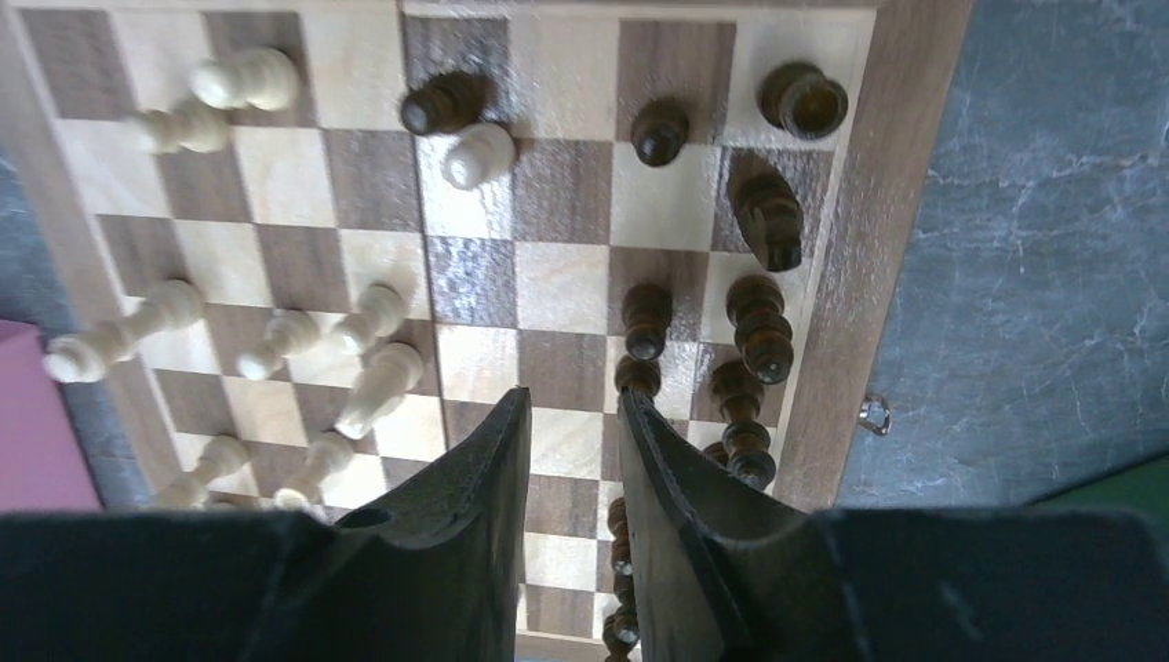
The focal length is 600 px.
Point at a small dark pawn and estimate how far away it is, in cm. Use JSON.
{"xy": [647, 306], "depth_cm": 17.7}
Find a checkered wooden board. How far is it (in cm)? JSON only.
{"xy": [298, 217], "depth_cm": 19.0}
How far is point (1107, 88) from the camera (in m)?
0.166
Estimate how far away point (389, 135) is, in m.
0.174
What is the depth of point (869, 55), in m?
0.149
